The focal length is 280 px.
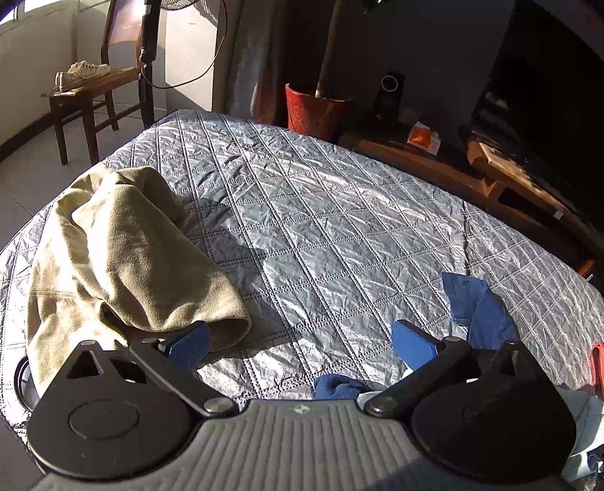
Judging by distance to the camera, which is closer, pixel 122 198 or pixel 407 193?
pixel 122 198

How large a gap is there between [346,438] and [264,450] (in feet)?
0.057

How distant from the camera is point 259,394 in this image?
22.2 centimetres

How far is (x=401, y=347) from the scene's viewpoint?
0.126m

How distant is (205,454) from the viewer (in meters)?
0.043

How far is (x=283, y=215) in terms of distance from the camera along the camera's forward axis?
376mm

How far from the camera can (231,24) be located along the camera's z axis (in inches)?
29.55

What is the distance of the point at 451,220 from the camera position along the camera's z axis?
436 millimetres

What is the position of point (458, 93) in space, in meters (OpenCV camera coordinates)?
(0.623, -0.642, 0.837)

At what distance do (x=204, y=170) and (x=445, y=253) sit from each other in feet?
1.302

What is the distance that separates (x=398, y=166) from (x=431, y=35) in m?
0.565

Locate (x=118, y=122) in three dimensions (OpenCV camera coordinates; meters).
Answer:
(-1.108, -0.818, 1.303)

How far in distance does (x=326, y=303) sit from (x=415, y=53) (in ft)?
3.435

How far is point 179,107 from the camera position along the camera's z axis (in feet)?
3.357

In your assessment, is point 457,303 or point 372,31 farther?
point 372,31

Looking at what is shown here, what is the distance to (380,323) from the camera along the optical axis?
29.4 cm

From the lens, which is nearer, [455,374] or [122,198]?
[455,374]

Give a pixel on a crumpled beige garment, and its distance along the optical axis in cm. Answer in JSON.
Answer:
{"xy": [125, 264], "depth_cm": 21.7}
